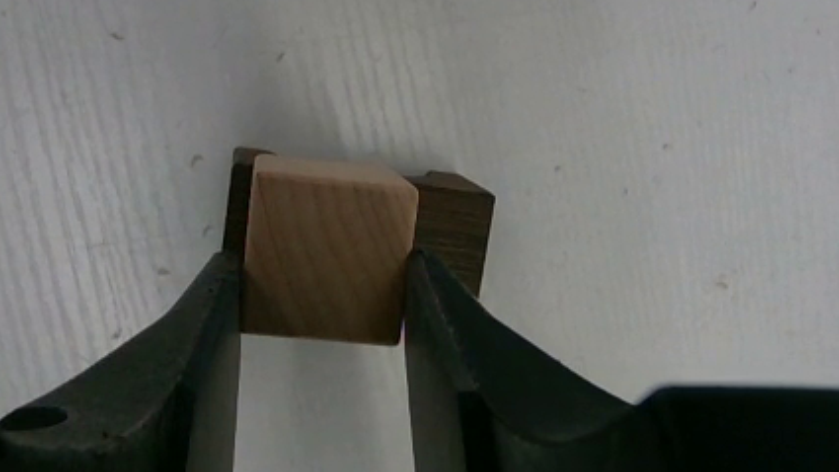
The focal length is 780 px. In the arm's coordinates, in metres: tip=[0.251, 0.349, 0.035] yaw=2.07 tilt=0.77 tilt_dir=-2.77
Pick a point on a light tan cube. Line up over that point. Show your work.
Light tan cube: pixel (326, 247)
Where the gripper would land: (330, 249)
Offset right in the picture ≈ -0.003 m
Offset up in the picture ≈ 0.004 m
Picture right, in the arm's axes = (cos(yaw), sin(yaw)) = (cos(2.07), sin(2.07)) = (-0.479, 0.878)
Picture up, in the arm's axes = (-sin(yaw), cos(yaw)) = (-0.878, -0.479)
Move = offset right × picture right + offset up × picture up = -0.003 × (-0.479, 0.878) + 0.004 × (-0.878, -0.479) = (-0.002, -0.005) m
Goal = tip + move = (0.251, 0.349) + (-0.002, -0.005) = (0.249, 0.344) m
Distance to move = √((-0.002)² + (-0.005)²) = 0.005 m
Lined up to begin with (within 0.02 m)? 0.005 < 0.02, so yes
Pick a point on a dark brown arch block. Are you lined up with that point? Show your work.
Dark brown arch block: pixel (458, 226)
Where the gripper would land: (330, 249)
Offset right in the picture ≈ 0.031 m
Offset up in the picture ≈ -0.001 m
Picture right, in the arm's axes = (cos(yaw), sin(yaw)) = (cos(2.07), sin(2.07)) = (-0.479, 0.878)
Picture up, in the arm's axes = (-sin(yaw), cos(yaw)) = (-0.878, -0.479)
Move = offset right × picture right + offset up × picture up = 0.031 × (-0.479, 0.878) + (-0.001) × (-0.878, -0.479) = (-0.014, 0.028) m
Goal = tip + move = (0.251, 0.349) + (-0.014, 0.028) = (0.237, 0.377) m
Distance to move = √((-0.014)² + 0.028²) = 0.031 m
Lined up (within 0.02 m)? 0.031 ≥ 0.02, so no
